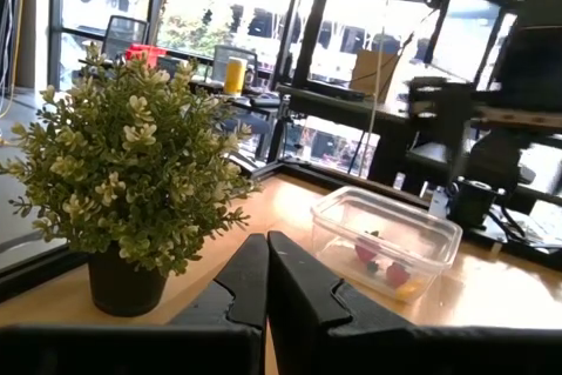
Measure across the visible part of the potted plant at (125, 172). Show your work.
Physical span ≈ 14.7 cm
Endpoints: (55, 238), (208, 96)
Span in the image = √((208 − 55)² + (238 − 96)²) = 209 px
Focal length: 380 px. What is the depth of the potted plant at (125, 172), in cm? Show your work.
Depth = focal length × physical span ÷ span in the image = 380 × 14.7 ÷ 209 = 26.7 cm
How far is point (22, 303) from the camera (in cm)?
32.1
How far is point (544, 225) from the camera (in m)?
0.742
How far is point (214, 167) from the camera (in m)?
0.276
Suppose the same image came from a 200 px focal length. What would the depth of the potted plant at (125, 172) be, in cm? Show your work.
Depth = focal length × physical span ÷ span in the image = 200 × 14.7 ÷ 209 = 14.1 cm
